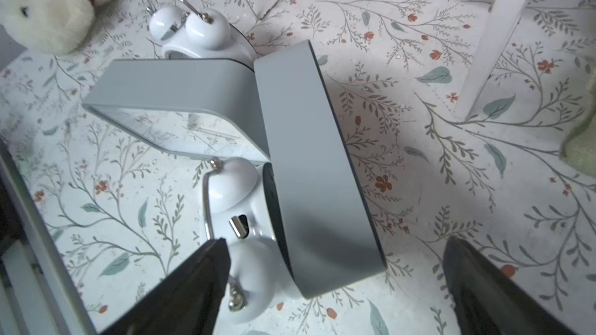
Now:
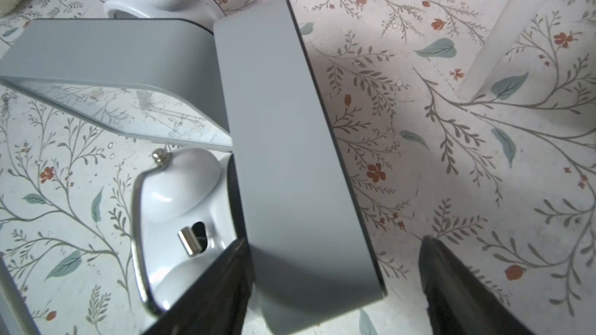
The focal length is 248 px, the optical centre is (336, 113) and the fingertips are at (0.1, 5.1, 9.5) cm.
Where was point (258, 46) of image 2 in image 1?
[288, 79]
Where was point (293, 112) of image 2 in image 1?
[315, 129]
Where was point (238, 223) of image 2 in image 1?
[274, 214]
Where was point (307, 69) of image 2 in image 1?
[324, 94]
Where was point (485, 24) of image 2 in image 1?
[474, 53]
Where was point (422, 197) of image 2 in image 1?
[424, 204]
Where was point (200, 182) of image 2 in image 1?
[243, 184]
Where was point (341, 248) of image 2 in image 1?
[353, 235]
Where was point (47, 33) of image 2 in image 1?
[126, 72]
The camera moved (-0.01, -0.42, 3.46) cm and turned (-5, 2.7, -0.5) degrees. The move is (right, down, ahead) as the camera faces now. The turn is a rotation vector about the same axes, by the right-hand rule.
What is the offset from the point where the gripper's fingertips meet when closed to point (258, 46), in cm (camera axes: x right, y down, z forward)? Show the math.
Match in image 1: (288, 79)
Lens distortion: small
With the camera's turn undone = (288, 79) rotated by (5, -2.7, 0.5) degrees = (275, 56)
Shift in x = 275 - 258 = 17 px
Pixels from centre = 275 - 336 = -61 px
Depth = (focal length * move right - pixels from centre * move ahead) / shift = (248 * (-0.01) - (-61) * 3.46) / 17 = (-2.48 - (-211.06)) / 17 = 208.58 / 17 = 12.3 cm
Right of the camera: about -3.8 cm
Down from the camera: about -3.1 cm
Offset = (right, down, depth) - fingertips = (-3.8, -3.1, 12.3) - (0.1, 5.1, 9.5) = (-3.9, -8.2, 2.8) cm
Between the fingers? no
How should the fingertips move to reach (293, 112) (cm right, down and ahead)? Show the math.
Match in image 1: (315, 129)
Lens distortion: small, but non-square pixels can throw off triangulation
Depth: about 10.8 cm
Right of the camera = (x - centre x) * depth / focal length = (293 - 336) * 10.8 / 248 = -1.9 cm
Down from the camera = (y - centre y) * depth / focal length = (112 - 113) * 10.8 / 248 = 0.0 cm
Offset = (right, down, depth) - fingertips = (-1.9, 0.0, 10.8) - (0.1, 5.1, 9.5) = (-2.0, -5.1, 1.3) cm
Between the fingers? no
